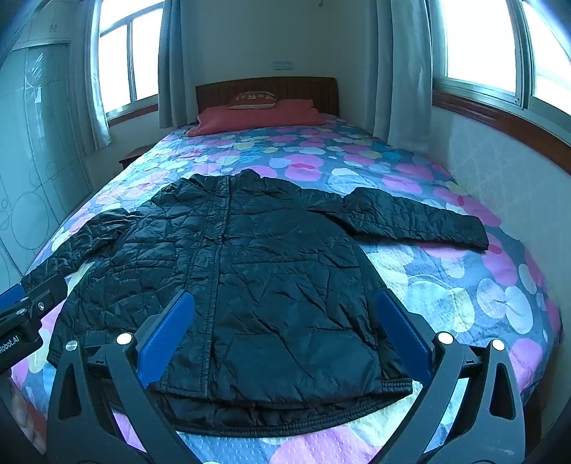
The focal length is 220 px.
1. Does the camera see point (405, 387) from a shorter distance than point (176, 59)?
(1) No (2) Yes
2
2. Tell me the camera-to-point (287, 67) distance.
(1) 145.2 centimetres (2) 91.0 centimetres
1
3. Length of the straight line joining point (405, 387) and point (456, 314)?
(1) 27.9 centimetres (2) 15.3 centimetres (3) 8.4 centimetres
2
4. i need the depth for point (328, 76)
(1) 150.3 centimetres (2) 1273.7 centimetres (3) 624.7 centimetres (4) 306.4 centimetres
1
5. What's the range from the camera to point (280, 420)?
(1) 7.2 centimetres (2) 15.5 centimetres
2
